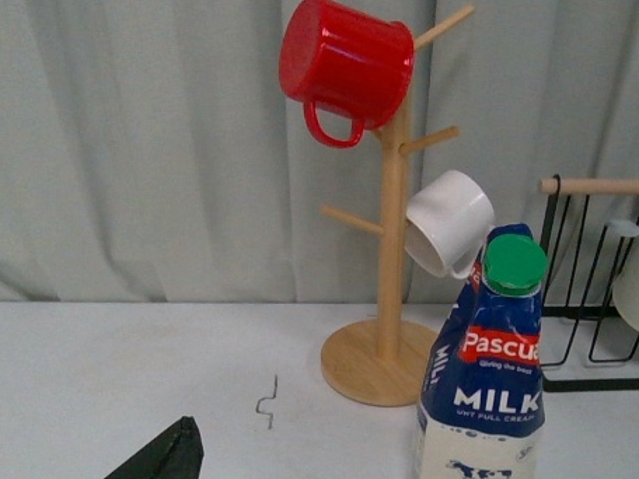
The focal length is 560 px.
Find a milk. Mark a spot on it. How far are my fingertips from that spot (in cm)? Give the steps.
Where the fingertips would meet: at (417, 424), depth ≈ 10.2 cm
Milk: at (481, 383), depth ≈ 29.2 cm
Ahead = object depth − fingertip depth = 29.2 − 10.2 = 19.0 cm
Right of the fingertips ≈ 5.0 cm
Down from the fingertips ≈ 1.8 cm
Straight-line distance = √(ahead² + right² + down²) = √(19.0² + 5.0² + 1.8²) = 19.7 cm
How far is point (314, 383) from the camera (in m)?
0.513
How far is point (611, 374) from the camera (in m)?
0.526
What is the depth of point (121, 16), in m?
0.430
